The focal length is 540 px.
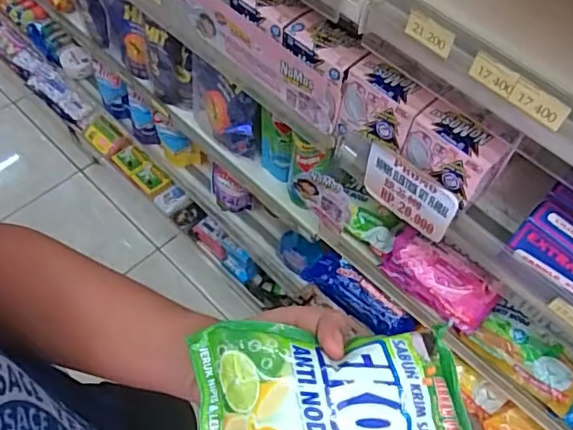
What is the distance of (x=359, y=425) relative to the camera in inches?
11.19

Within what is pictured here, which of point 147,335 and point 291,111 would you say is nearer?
point 147,335

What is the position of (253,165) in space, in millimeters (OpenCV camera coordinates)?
(-63, -96, 1053)

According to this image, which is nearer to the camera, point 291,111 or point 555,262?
point 555,262

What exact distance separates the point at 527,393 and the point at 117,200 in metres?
1.44

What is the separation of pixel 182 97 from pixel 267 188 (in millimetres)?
254

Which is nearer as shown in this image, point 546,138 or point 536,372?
point 546,138

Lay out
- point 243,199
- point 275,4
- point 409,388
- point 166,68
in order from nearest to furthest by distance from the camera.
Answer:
point 409,388, point 275,4, point 166,68, point 243,199

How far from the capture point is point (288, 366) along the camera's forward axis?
0.29 meters

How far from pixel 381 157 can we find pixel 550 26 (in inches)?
11.09

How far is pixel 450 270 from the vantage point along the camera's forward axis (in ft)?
2.67

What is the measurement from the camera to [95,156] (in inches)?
73.18

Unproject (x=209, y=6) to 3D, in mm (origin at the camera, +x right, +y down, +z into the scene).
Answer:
(-107, -292, 772)

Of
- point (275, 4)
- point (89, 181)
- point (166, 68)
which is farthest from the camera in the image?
point (89, 181)

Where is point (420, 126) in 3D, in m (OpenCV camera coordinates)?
(0.155, -0.102, 0.628)

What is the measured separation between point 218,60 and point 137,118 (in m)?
0.56

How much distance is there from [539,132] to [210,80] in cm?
63.4

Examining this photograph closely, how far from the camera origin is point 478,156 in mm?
595

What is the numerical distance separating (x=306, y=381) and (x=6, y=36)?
2014mm

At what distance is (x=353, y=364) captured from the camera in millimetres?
296

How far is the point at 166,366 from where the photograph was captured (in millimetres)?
364

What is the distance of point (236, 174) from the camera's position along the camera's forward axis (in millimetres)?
1083

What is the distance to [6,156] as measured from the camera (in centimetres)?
206.1
